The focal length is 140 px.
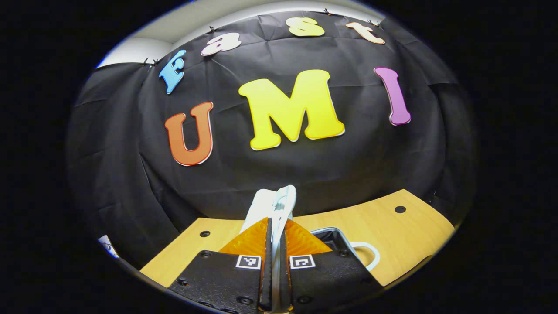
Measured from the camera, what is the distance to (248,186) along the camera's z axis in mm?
500

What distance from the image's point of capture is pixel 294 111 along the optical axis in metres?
0.424

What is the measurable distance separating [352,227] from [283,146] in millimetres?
407

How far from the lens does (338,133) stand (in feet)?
1.373

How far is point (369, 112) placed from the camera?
15.28 inches

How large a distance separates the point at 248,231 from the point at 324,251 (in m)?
0.067

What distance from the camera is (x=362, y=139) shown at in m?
0.409

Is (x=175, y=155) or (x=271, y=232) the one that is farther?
(x=175, y=155)

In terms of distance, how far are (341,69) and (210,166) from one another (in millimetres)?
670

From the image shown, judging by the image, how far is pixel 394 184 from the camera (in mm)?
430

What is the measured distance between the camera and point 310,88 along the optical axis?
0.404 m

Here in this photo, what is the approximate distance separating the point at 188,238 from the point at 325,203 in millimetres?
592

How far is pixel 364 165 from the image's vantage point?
42.7 cm

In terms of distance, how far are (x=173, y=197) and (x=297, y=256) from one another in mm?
791

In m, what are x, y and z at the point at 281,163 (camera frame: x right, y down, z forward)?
(0.012, 0.020, 0.464)

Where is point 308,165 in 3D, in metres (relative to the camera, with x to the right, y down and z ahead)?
(0.101, 0.026, 0.452)

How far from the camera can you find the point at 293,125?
434 mm

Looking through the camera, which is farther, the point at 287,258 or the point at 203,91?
the point at 203,91

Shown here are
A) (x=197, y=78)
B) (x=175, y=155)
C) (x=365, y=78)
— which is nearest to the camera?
(x=365, y=78)

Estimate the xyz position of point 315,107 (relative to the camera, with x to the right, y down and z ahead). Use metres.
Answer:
(0.122, -0.188, 0.415)

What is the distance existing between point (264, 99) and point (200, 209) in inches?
24.65

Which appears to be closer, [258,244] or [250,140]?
[258,244]

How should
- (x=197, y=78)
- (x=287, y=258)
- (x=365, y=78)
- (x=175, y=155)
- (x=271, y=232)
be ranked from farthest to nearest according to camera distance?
(x=175, y=155) → (x=197, y=78) → (x=365, y=78) → (x=271, y=232) → (x=287, y=258)
